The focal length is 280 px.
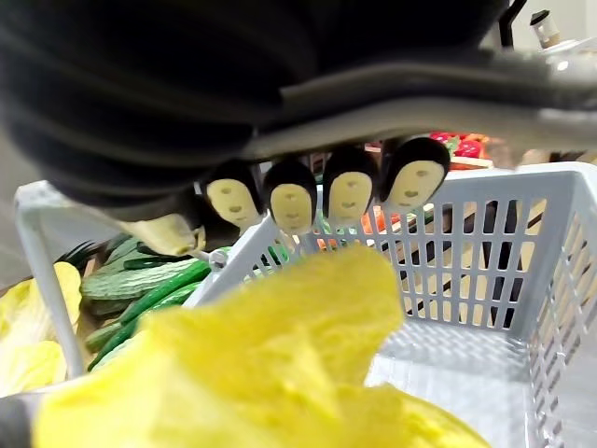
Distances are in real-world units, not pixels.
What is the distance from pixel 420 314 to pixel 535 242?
0.150 metres

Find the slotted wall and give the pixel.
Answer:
(466,251)

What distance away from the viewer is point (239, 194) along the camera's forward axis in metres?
0.084

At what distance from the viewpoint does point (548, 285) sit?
0.223m

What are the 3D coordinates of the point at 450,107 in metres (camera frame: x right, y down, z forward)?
(0.034, -0.028, 0.061)

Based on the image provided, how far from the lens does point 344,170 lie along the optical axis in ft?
0.256

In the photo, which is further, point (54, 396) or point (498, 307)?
point (498, 307)

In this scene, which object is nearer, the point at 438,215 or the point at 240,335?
the point at 240,335

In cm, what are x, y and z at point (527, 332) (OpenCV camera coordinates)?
(22.5, 9.3, 26.6)

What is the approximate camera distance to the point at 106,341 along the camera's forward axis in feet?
1.689

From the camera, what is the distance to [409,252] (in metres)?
0.283

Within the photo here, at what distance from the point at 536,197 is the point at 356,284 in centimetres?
16.5

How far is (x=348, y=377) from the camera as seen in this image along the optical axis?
109 millimetres

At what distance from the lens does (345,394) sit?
10.4 cm

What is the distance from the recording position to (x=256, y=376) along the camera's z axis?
0.098 metres

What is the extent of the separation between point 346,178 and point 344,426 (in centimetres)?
9.0

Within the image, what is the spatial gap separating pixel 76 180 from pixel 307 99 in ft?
0.173

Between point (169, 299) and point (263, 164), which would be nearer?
point (263, 164)
